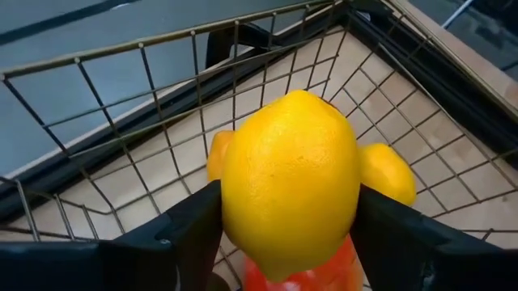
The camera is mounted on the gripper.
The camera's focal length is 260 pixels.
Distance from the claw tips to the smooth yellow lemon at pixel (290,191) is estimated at 0.03 m.
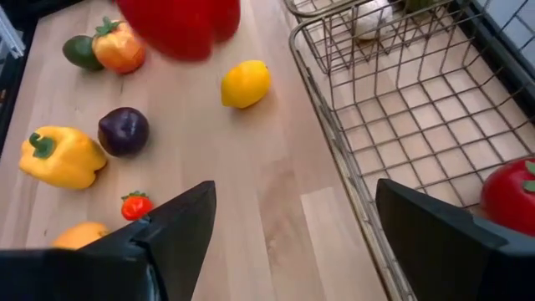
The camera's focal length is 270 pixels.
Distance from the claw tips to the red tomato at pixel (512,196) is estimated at 0.21 m.
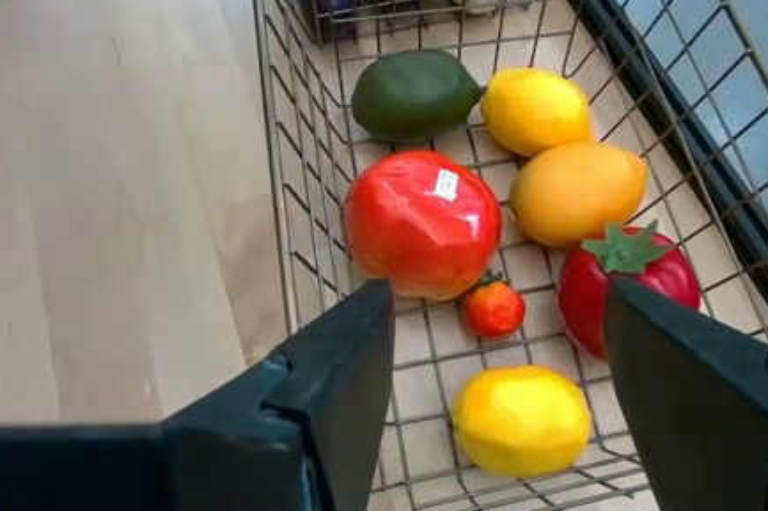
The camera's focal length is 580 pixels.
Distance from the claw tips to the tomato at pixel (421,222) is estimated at 0.17 m.
